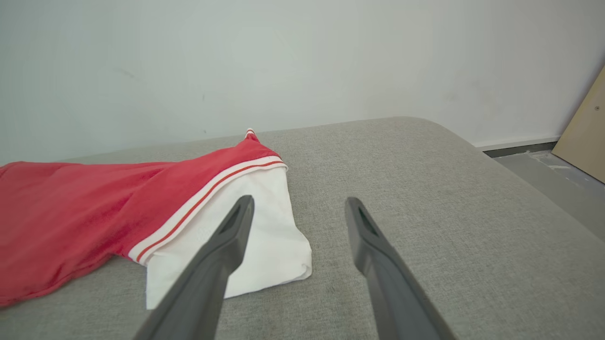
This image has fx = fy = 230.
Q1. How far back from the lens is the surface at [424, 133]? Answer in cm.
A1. roughly 38.0 centimetres

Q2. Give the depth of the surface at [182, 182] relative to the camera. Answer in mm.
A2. roughly 213 millimetres

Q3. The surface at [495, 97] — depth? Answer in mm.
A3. roughly 715 millimetres

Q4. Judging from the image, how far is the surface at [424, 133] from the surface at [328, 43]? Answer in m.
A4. roughly 0.329 metres

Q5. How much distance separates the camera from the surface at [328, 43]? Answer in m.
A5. roughly 0.553 metres

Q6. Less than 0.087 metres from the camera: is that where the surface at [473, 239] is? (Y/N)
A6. N

